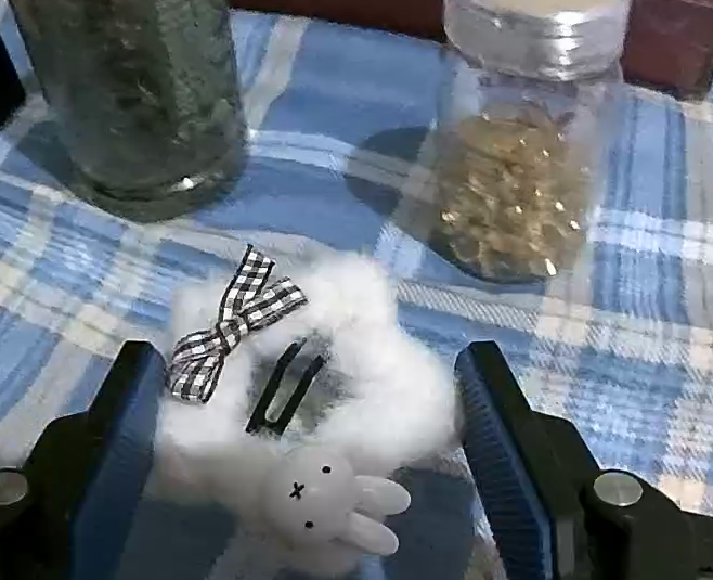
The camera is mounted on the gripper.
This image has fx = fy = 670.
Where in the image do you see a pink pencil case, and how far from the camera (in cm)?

pink pencil case not visible

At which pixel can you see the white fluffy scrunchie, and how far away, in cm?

(x=365, y=362), 11.9 cm

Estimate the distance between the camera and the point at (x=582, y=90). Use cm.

12.7 cm

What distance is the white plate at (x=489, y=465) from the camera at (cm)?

white plate not visible

